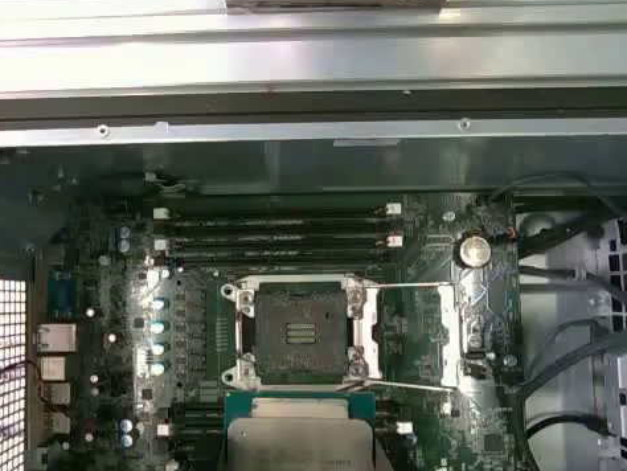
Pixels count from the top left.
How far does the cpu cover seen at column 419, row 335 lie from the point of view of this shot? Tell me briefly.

13.6 inches, roughly.

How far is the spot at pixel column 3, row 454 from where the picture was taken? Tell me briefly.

Maybe 10.3 inches.

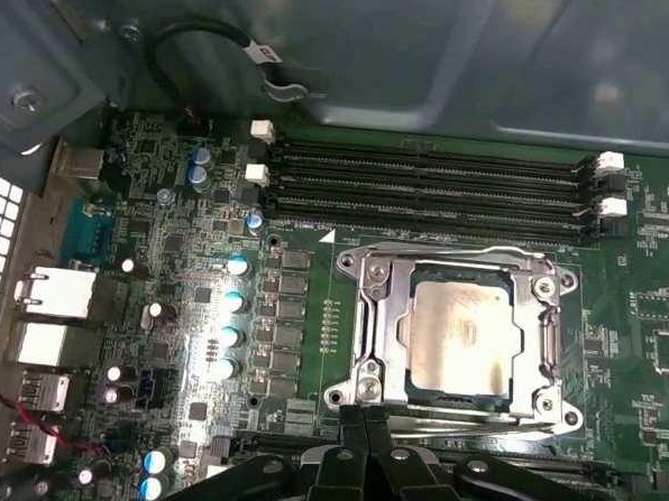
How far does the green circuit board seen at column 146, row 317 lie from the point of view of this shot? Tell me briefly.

7.0 inches, roughly.

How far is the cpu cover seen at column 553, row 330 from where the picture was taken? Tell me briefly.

Maybe 7.0 inches.

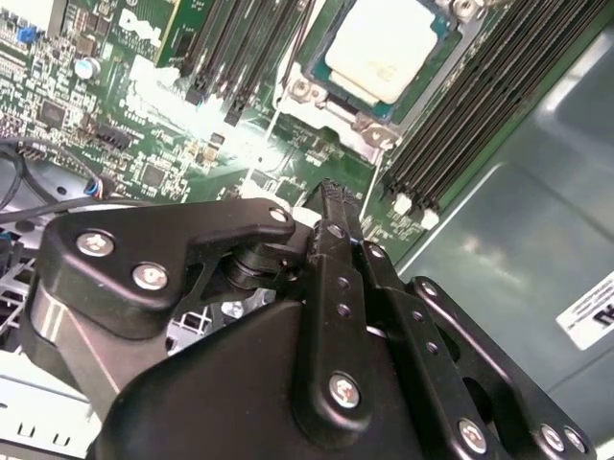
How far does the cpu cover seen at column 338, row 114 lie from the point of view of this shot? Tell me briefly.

7.7 inches, roughly.

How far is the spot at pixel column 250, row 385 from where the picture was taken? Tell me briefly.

Maybe 2.5 inches.

